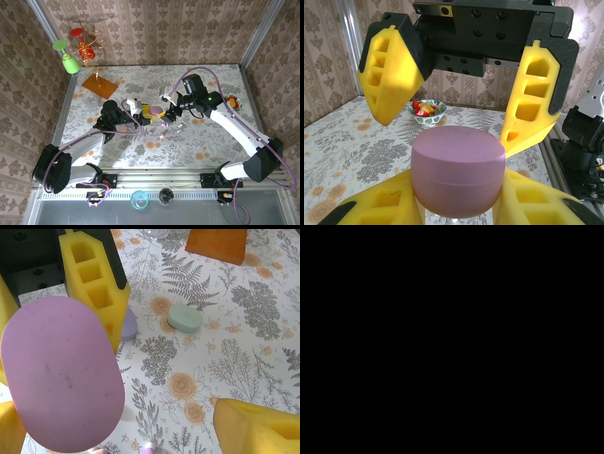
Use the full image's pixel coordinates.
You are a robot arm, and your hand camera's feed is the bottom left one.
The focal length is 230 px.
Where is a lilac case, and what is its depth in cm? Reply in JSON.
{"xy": [129, 324], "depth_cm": 37.3}
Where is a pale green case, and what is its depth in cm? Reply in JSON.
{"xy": [185, 317], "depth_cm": 38.2}
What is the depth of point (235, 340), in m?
0.39
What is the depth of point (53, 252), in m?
0.14
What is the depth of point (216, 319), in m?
0.41
